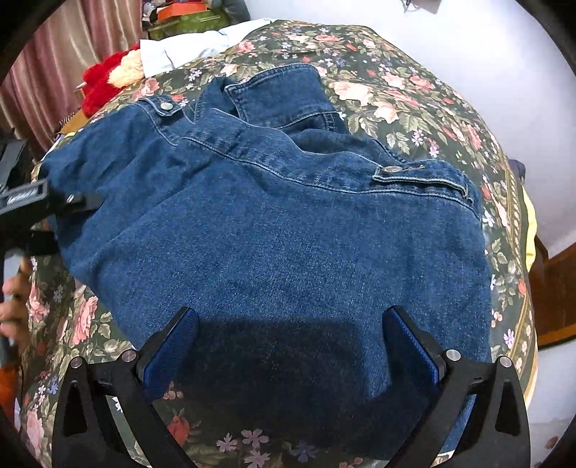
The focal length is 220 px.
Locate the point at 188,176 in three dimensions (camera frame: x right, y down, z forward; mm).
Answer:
(-94, -62, 182)

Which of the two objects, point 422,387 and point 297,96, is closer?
point 422,387

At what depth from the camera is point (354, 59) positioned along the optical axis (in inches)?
14.27

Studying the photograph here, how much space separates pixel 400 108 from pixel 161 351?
1.013 ft

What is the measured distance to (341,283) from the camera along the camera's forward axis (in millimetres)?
126

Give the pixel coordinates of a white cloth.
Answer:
(187, 50)

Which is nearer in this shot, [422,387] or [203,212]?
[422,387]

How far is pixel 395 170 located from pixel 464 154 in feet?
0.538

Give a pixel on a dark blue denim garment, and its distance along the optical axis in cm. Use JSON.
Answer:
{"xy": [288, 230], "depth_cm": 14.7}

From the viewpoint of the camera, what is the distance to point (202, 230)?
15.0 centimetres

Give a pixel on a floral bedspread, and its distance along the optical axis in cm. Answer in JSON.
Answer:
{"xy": [414, 90], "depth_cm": 35.4}

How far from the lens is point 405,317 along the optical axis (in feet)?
0.295

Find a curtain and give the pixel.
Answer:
(72, 43)

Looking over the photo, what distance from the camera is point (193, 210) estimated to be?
15.9 cm

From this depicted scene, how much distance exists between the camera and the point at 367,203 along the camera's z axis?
0.496 ft

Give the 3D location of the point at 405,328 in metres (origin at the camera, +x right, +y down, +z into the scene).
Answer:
(0.051, 0.038, 0.083)

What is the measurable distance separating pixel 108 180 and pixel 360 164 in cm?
26.9

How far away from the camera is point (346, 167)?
0.171 metres

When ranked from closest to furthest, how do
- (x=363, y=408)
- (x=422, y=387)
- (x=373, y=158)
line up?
(x=422, y=387)
(x=363, y=408)
(x=373, y=158)

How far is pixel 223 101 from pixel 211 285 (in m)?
0.229

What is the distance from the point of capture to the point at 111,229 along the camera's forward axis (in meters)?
0.160

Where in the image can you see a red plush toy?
(108,86)
